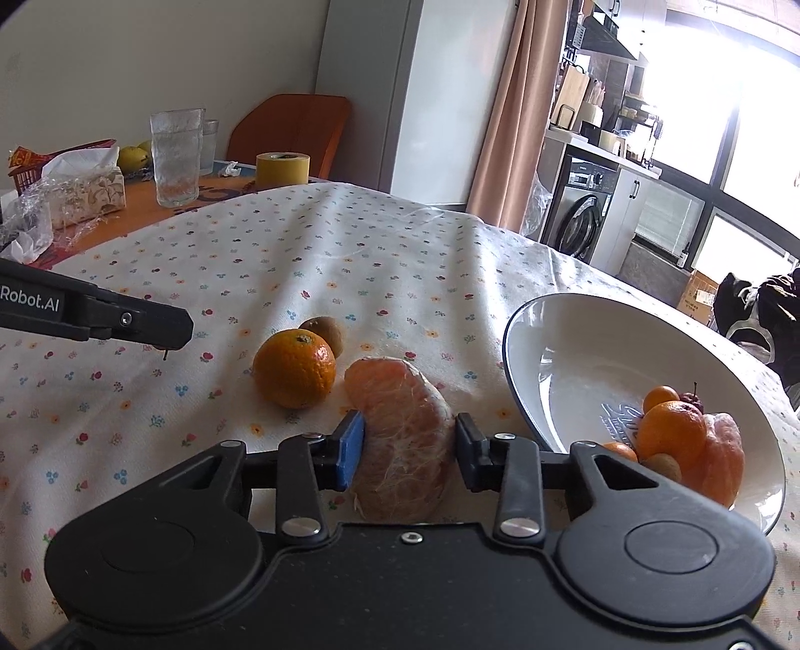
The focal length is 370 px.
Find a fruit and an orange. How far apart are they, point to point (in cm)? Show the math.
Fruit: at (323, 326), depth ≈ 20.2 cm
Orange: at (293, 366), depth ≈ 16.6 cm
Offset in the image plane ≈ 2.0 cm
Depth offset = 20.2 − 16.6 = 3.6 cm
Total distance = √(offset in the image plane² + depth offset²) = √(2.0² + 3.6²) = 4.1 cm
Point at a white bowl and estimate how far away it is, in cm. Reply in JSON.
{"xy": [584, 359], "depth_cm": 23.5}
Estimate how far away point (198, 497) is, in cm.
5.8
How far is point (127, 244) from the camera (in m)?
0.28
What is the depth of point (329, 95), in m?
1.01
